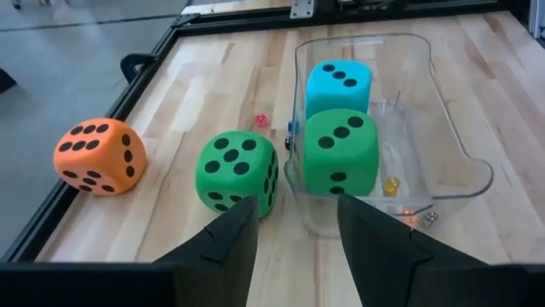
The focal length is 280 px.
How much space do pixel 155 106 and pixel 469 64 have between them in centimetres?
55.9

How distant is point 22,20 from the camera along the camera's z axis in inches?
146.95

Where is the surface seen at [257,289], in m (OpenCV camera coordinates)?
(-0.018, 0.138, 0.284)

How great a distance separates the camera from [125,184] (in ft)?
1.23

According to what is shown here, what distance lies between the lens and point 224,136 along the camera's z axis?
32.2 cm

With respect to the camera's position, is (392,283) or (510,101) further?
(510,101)

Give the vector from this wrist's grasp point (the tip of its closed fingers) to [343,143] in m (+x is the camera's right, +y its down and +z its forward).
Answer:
(0.060, -0.032, 0.173)

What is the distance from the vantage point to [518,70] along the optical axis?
439mm

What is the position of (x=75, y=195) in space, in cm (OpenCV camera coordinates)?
(-29.0, 5.8, 39.6)

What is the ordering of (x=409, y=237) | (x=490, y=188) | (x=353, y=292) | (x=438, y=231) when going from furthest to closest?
(x=490, y=188) → (x=438, y=231) → (x=353, y=292) → (x=409, y=237)

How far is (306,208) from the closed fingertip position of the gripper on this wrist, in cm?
23.2

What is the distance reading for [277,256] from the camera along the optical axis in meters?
0.30

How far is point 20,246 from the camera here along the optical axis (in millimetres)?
339

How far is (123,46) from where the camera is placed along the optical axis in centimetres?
284.6

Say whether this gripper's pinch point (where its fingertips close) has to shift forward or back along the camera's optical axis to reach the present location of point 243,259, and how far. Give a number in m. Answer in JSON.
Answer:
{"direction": "back", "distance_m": 0.034}

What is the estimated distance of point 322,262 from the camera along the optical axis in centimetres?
29.2

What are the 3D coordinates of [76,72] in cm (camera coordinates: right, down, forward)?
(-190.6, -79.6, 261.7)

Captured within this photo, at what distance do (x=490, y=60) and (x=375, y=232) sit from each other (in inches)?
21.55

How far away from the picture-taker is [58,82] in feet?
8.39

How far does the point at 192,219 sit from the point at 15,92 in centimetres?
324.3

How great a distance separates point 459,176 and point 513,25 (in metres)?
0.40

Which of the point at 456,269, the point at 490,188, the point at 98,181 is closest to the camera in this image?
the point at 456,269

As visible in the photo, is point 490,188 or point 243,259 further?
point 490,188

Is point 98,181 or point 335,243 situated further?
point 98,181

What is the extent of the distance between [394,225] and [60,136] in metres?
2.55

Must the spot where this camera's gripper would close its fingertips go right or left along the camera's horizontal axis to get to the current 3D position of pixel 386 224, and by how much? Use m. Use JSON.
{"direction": "right", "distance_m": 0.021}

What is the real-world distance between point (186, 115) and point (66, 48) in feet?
11.50
